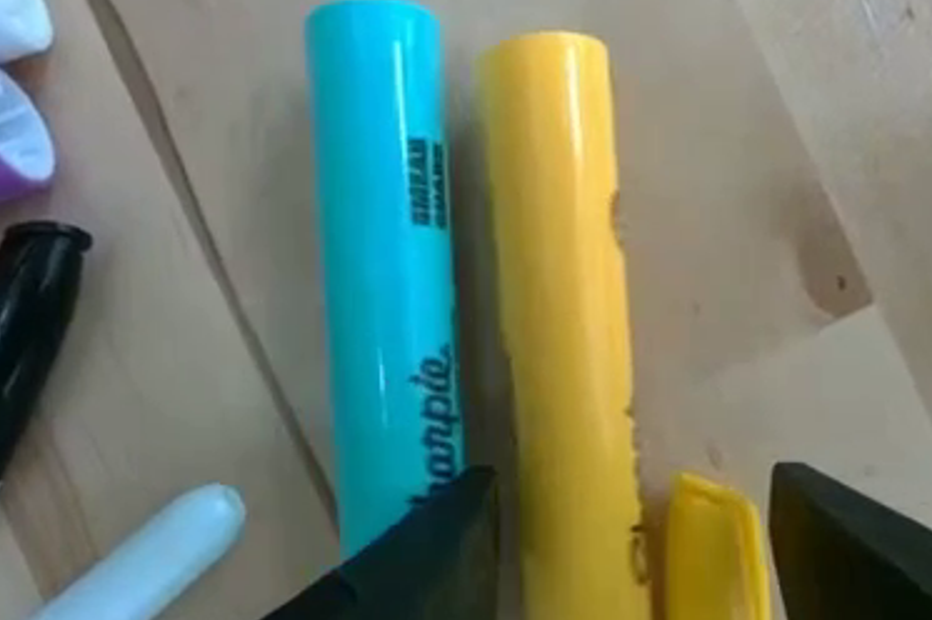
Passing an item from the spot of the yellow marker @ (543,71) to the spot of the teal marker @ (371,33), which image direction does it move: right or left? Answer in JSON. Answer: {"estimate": "left"}
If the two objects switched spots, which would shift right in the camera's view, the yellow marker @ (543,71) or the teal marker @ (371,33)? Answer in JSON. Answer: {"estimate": "the teal marker"}
